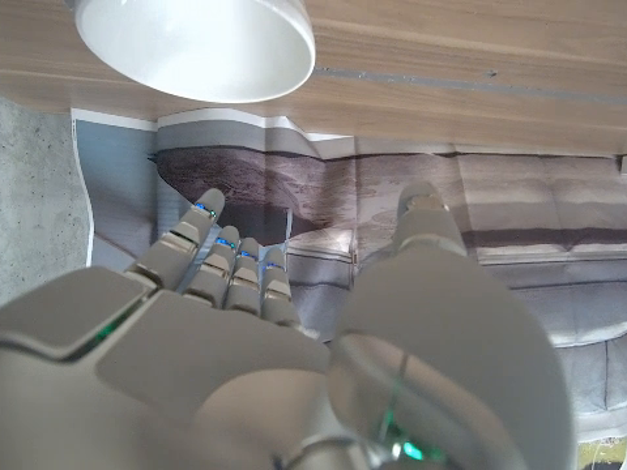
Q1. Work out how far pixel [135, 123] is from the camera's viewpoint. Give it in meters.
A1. 0.495 m

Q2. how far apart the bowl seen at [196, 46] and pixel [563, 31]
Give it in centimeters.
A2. 31.5 cm

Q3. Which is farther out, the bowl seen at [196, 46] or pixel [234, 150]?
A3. pixel [234, 150]

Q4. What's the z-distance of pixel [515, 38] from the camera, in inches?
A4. 11.3 in

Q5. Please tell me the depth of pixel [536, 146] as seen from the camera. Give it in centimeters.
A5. 69.5 cm

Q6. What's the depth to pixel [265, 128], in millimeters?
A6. 498 mm

